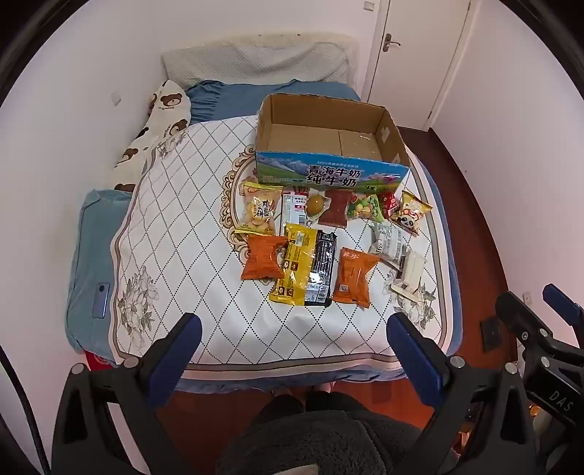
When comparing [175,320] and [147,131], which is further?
[147,131]

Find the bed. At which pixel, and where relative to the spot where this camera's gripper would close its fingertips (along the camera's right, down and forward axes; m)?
[175,234], offset (-0.274, -0.070, 0.323)

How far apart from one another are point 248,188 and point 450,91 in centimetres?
225.5

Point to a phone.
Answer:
(99, 299)

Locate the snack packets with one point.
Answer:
(303,267)

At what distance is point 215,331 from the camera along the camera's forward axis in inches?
15.68

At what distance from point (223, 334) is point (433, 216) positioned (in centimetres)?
54.7

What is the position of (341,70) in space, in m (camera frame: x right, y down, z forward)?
(0.357, -1.429, 1.361)

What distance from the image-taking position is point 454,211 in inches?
59.70

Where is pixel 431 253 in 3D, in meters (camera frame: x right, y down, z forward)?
(0.319, 0.008, 0.469)

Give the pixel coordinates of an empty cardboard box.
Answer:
(330, 170)

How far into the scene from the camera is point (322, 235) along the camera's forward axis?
1.478 feet

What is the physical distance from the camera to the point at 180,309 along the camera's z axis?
0.40 m

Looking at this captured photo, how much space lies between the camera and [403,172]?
1.379 feet

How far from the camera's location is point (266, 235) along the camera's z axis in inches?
17.87

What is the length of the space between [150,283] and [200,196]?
235 millimetres

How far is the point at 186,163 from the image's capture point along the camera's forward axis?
21.39 inches

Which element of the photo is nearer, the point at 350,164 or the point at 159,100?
the point at 350,164

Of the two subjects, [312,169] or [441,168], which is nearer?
[312,169]

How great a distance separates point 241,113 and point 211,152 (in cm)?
95.9

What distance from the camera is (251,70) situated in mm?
1329
